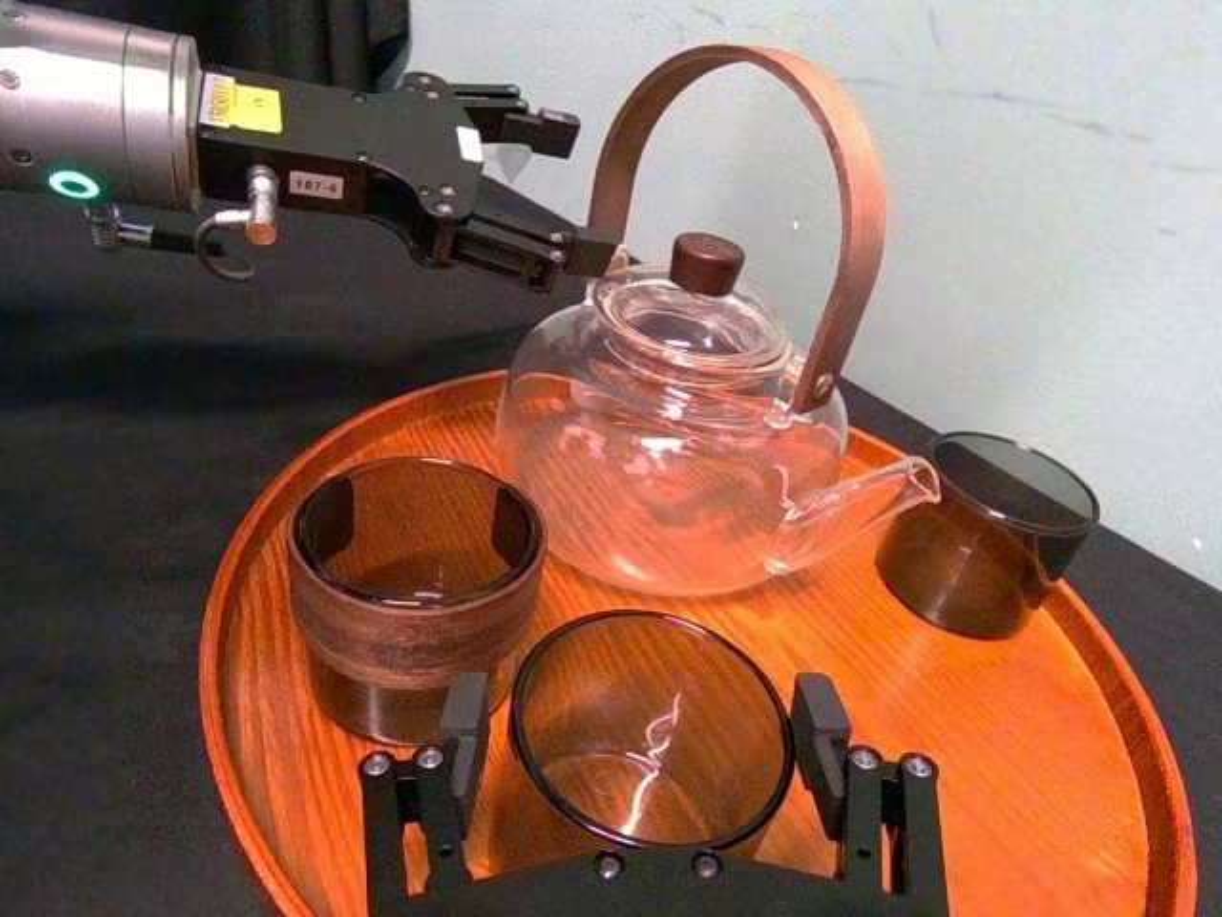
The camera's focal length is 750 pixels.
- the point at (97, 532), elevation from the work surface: 0.000 meters
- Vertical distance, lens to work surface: 0.201 meters
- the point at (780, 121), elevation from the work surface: 0.138 meters
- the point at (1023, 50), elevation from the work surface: 0.207 meters
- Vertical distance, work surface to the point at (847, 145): 0.172 meters
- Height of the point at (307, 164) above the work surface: 0.128 meters
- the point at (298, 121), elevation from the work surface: 0.139 meters
